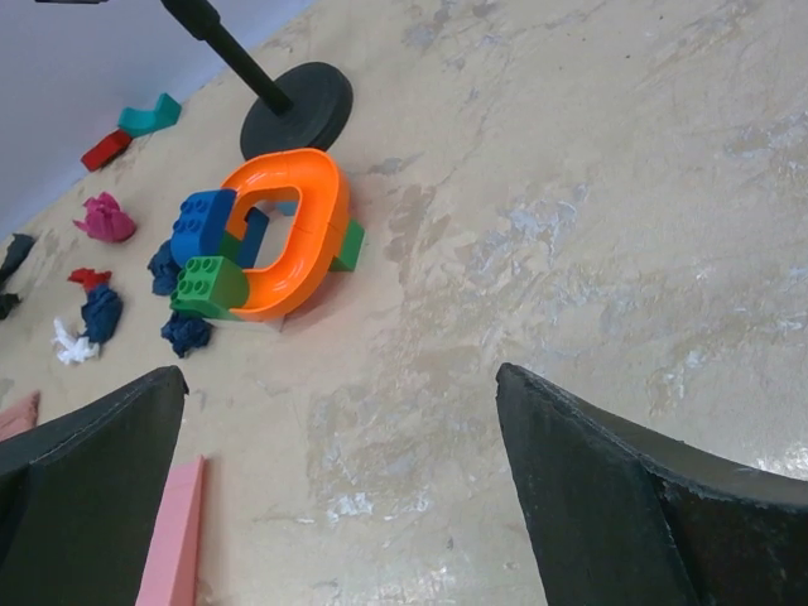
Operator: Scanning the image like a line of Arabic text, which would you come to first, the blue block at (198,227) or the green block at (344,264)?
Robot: The green block
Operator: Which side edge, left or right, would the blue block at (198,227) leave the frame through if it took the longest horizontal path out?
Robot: Right
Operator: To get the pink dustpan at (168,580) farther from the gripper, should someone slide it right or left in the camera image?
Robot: Left
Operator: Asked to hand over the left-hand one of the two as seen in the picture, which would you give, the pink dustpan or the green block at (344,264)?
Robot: The pink dustpan
